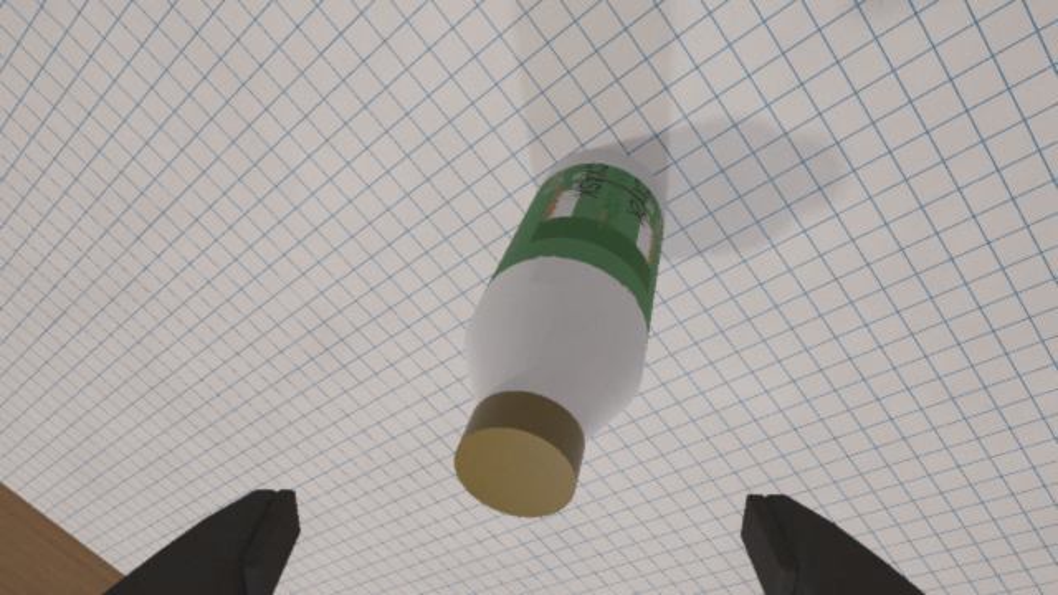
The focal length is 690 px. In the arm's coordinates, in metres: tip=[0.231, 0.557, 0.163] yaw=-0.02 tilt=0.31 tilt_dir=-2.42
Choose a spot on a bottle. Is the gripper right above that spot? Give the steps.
Bottle: pixel (561, 331)
Where the gripper would land: (642, 106)
Gap right in the image ≈ -0.009 m
Gap up in the image ≈ -0.024 m
Image right, in the arm's axes = (cos(yaw), sin(yaw)) = (cos(-0.02), sin(-0.02)) = (1.000, -0.020)
Image up, in the arm's axes = (-sin(yaw), cos(yaw)) = (0.020, 1.000)
Move = gap right * image right + gap up * image up = -0.009 * (1.000, -0.020) + (-0.024) * (0.020, 1.000) = (-0.009, -0.024) m
Target = tip + move = (0.231, 0.557) + (-0.009, -0.024) = (0.222, 0.533) m
Distance to move = sqrt((-0.009)^2 + (-0.024)^2) = 0.026 m
Lined up (within 0.02 m)? 0.026 >= 0.02, so no
